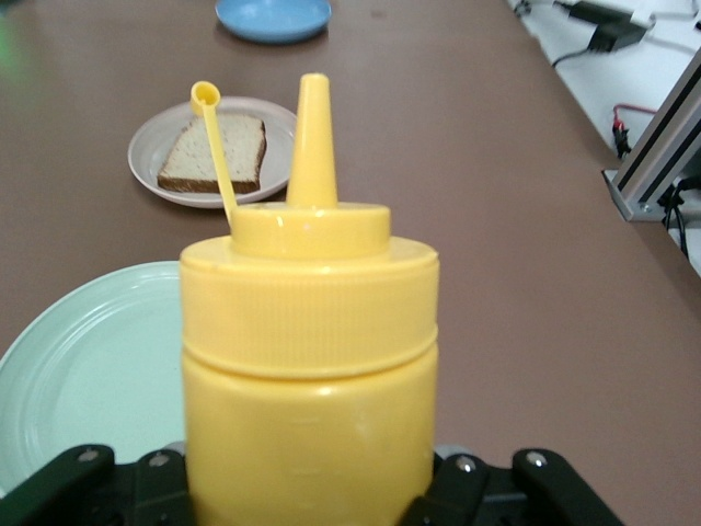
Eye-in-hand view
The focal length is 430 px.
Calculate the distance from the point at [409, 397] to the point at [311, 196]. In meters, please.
About 0.048 meters, straight-line.
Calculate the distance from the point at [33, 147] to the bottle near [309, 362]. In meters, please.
About 0.574 meters, straight-line.
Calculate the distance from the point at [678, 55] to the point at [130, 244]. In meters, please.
About 0.967 meters, straight-line.
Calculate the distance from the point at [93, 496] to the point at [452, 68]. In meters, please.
About 0.724 meters, straight-line.
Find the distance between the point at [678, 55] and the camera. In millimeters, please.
About 776 millimeters from the camera.
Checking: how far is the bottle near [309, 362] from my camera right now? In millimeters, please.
Somewhere near 78 millimeters.
